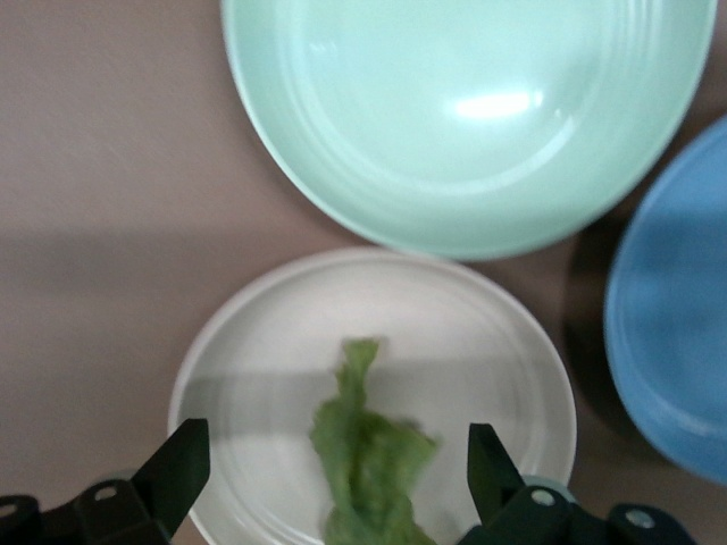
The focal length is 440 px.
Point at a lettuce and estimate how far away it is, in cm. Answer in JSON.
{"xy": [366, 455], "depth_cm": 20.5}
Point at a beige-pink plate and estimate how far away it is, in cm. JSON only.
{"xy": [477, 329], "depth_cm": 21.5}
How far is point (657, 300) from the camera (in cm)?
21.6
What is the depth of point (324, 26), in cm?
19.0
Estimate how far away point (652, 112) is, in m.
0.186
